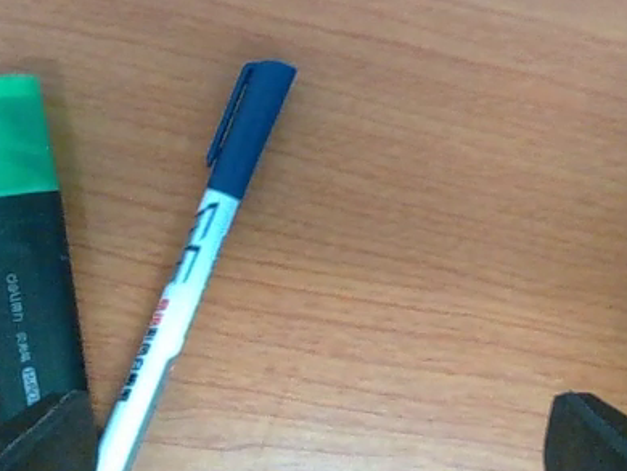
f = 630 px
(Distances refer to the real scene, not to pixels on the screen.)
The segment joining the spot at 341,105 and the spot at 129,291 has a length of eight centimetres.
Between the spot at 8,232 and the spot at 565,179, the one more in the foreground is the spot at 8,232.
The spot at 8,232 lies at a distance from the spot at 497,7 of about sixteen centimetres.
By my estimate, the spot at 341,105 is nineteen centimetres from the camera.
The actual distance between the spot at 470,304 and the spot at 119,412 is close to ten centimetres.
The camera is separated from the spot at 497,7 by twenty centimetres.
